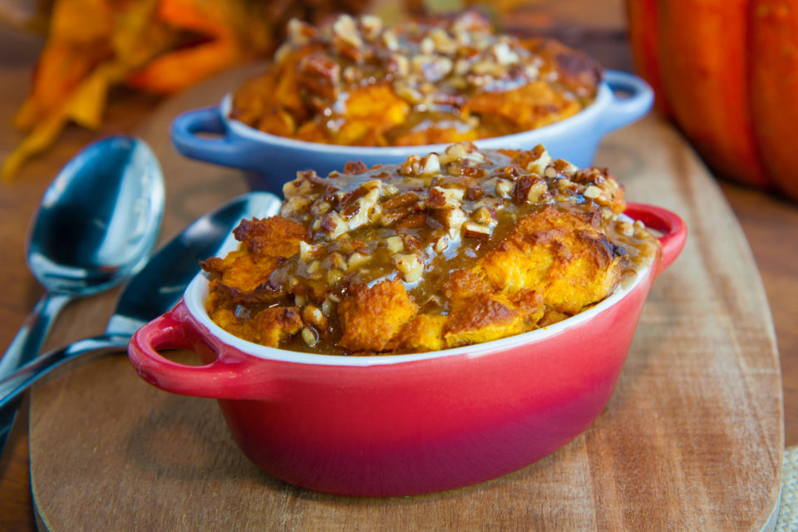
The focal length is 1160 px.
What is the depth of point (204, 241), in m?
0.377
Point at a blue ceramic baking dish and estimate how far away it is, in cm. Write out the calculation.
Location: (324, 160)
Edge pixels: (181, 153), (650, 106)
Span in the image = √((650 - 181)² + (153 - 106)²) = 471 px
Actual span ≈ 16.8 cm
Depth = focal length · actual span / span in the image = 1160 · 16.8 / 471 = 41.4 cm
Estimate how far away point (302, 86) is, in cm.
41.3
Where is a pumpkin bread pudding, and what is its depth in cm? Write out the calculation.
Location: (428, 255)
Edge pixels: (212, 285), (641, 225)
Span in the image = √((641 - 212)² + (285 - 225)²) = 433 px
Actual span ≈ 10.7 cm
Depth = focal length · actual span / span in the image = 1160 · 10.7 / 433 = 28.7 cm
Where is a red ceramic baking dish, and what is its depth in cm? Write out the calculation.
Location: (407, 391)
Edge pixels: (150, 382), (619, 370)
Span in the image = √((619 - 150)² + (382 - 370)²) = 469 px
Actual span ≈ 11.4 cm
Depth = focal length · actual span / span in the image = 1160 · 11.4 / 469 = 28.2 cm
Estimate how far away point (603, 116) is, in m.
0.426
